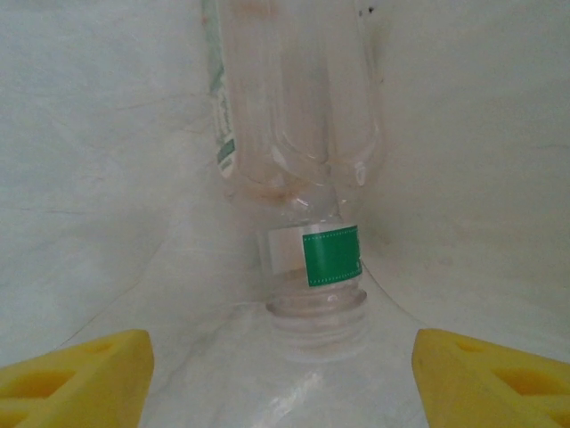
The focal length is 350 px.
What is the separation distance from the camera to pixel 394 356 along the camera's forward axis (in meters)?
0.19

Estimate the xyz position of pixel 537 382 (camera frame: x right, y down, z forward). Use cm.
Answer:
(5.1, 3.3, 6.9)

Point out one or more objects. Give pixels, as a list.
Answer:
- clear plastic bottle (298, 134)
- green neck band (331, 256)

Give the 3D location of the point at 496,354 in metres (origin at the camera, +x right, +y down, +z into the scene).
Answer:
(0.046, 0.029, 0.073)

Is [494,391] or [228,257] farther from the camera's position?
[228,257]

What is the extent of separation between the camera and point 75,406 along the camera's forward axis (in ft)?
0.20

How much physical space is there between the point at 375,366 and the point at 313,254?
9.7 cm

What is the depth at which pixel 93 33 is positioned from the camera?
0.463 ft

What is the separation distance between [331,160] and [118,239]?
9.2 centimetres

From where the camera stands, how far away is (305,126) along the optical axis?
0.14 meters

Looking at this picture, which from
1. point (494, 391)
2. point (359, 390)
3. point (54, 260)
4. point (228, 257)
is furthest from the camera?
point (359, 390)

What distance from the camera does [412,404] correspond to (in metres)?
0.19

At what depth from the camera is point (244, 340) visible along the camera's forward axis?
0.16 m

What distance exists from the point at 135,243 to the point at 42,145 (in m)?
0.05

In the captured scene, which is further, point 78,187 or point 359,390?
point 359,390

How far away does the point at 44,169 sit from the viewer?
0.435 feet

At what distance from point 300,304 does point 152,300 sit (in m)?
0.06

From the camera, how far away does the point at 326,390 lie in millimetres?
174
